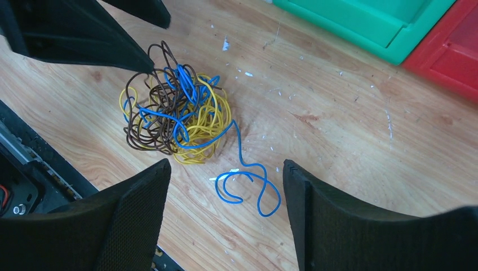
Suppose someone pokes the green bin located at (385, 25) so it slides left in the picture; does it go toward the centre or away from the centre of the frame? toward the centre
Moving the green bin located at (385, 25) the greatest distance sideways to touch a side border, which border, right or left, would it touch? left
